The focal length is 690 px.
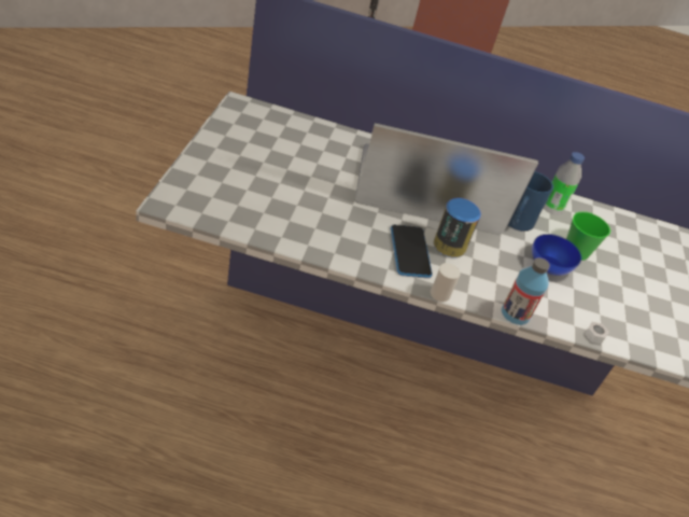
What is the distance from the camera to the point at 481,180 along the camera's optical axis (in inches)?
56.97

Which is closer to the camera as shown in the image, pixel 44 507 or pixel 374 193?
pixel 374 193

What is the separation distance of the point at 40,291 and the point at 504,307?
5.438 ft

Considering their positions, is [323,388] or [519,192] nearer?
[519,192]

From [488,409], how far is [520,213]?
1.025 metres

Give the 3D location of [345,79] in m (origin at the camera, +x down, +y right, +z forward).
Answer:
(-0.489, 0.002, 1.891)

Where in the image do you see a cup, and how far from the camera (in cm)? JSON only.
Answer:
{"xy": [591, 227], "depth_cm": 155.7}

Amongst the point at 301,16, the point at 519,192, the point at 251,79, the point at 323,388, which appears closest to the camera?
the point at 519,192

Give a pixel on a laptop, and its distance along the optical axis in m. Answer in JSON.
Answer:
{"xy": [439, 177], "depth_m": 1.455}

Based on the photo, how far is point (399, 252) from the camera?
143.8 cm

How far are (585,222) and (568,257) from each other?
0.107 meters

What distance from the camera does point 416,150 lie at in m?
1.411

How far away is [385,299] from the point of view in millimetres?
2389

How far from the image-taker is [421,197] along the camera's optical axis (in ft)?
4.936

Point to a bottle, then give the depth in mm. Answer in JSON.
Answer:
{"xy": [564, 184], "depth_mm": 1595}

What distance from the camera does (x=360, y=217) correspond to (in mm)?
1511

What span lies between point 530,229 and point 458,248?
24.3 centimetres

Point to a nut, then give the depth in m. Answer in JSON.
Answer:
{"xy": [596, 333], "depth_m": 1.352}

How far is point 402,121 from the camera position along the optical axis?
193.2 centimetres

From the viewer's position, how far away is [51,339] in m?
2.222

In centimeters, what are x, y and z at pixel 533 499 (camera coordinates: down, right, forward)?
(74.1, 58.2, 211.2)
